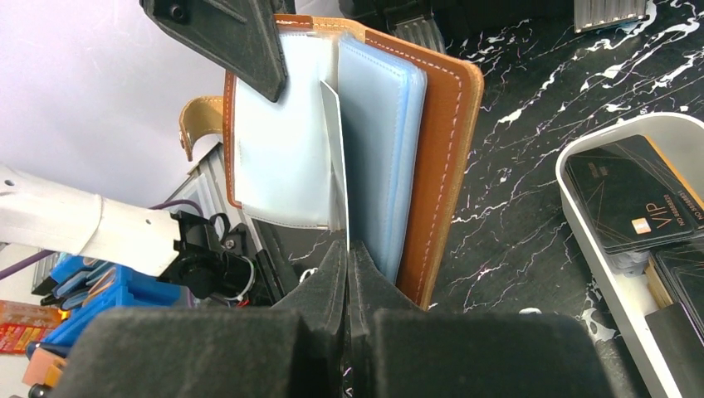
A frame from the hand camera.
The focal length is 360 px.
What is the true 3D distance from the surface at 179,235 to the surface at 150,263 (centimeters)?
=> My estimate is 4.3 cm.
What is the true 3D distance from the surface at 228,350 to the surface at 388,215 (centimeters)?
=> My estimate is 8.4 cm.
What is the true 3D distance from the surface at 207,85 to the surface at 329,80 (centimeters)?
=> My estimate is 56.5 cm.
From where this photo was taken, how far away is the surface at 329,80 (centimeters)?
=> I'd estimate 15.1 cm.
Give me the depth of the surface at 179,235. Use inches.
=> Around 16.7 in.
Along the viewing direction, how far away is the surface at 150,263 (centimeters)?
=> About 40.6 cm.
